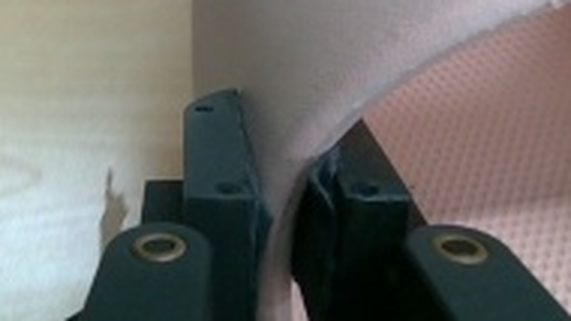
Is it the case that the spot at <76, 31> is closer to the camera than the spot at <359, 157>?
no

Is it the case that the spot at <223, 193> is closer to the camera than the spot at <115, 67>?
yes

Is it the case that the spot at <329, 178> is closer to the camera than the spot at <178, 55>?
yes

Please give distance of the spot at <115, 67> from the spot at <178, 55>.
about 2.0 centimeters

